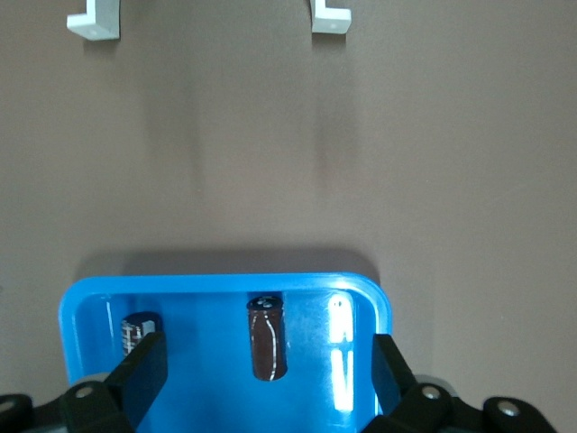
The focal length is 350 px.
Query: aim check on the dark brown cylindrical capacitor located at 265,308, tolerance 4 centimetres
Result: yes
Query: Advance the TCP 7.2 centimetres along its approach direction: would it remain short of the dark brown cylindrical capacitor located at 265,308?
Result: yes
